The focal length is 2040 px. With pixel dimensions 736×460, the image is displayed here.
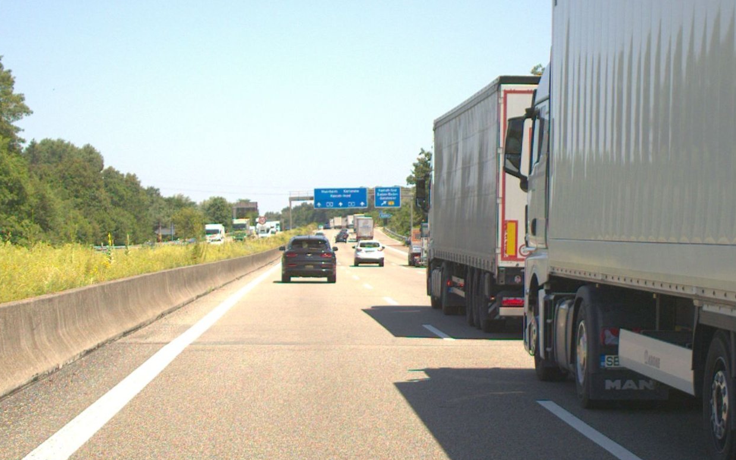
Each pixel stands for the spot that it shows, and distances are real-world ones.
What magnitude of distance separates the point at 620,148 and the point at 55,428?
519cm

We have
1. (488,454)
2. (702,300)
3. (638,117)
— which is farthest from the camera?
(638,117)

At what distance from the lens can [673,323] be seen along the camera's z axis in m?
16.5

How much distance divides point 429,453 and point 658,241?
2329 millimetres

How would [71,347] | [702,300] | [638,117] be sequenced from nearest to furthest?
[702,300] → [638,117] → [71,347]

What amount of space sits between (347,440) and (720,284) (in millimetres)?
3723

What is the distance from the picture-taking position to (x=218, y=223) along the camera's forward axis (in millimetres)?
62943

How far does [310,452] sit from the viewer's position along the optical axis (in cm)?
1450

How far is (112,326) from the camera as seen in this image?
92.6 feet

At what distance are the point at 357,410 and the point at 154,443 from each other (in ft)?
11.0

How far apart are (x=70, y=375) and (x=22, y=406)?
375 cm

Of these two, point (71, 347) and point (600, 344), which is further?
point (71, 347)

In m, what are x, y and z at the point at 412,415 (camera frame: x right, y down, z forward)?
(0.38, 1.59, 17.60)

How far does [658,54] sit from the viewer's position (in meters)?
15.1

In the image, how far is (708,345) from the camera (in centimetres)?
1457

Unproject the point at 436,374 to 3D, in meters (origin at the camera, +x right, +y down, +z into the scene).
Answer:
(0.77, 1.60, 22.81)

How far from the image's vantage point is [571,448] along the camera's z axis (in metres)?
14.9

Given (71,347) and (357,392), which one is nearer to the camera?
(357,392)

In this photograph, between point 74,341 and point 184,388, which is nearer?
point 184,388

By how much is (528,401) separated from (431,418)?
206 cm

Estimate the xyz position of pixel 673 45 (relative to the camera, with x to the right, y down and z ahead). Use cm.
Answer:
(217, -131, 1461)

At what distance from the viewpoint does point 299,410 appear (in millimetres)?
17968

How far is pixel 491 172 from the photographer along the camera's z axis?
117 feet
